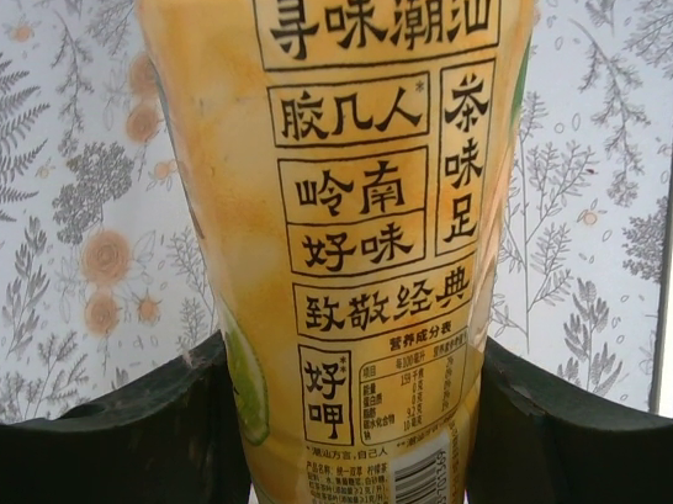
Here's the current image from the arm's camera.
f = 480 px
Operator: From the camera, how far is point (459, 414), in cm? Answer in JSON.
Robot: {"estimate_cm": 8.6}
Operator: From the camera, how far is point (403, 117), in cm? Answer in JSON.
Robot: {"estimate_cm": 5.7}
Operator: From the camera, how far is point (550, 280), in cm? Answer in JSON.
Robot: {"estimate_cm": 29.9}
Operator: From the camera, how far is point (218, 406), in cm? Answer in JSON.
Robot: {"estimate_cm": 9.5}
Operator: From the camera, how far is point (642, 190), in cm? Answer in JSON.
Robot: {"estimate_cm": 29.5}
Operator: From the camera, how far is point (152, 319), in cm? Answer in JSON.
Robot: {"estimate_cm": 35.1}
